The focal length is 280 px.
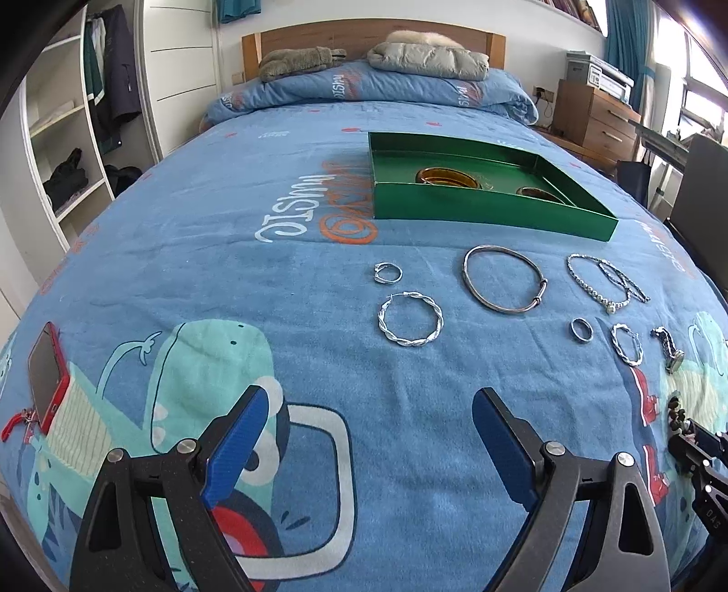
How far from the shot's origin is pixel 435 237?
0.743ft

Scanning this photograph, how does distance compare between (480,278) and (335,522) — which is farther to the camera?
(480,278)

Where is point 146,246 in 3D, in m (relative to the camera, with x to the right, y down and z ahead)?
(-0.263, -0.075, 0.245)

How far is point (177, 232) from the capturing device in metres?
0.26

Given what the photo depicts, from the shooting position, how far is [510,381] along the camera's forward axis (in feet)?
0.47

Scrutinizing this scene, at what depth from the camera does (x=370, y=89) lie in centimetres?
91.9

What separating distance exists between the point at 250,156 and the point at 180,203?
17.5cm

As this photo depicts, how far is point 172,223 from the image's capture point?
10.75 inches

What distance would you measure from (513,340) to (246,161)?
477 millimetres

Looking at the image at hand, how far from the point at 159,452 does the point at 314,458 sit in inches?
3.92

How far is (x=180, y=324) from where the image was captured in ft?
0.56

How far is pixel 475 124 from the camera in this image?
26.91 inches

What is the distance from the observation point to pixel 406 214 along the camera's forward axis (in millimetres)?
240

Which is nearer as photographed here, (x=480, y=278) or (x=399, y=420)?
(x=399, y=420)

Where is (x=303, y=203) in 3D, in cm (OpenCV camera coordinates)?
(-6.9, -10.9, 26.7)

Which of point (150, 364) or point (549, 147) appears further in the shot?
point (549, 147)

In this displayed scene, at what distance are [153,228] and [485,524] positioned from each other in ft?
1.43

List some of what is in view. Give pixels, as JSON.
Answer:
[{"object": "plain silver bangle", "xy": [504, 278]}]
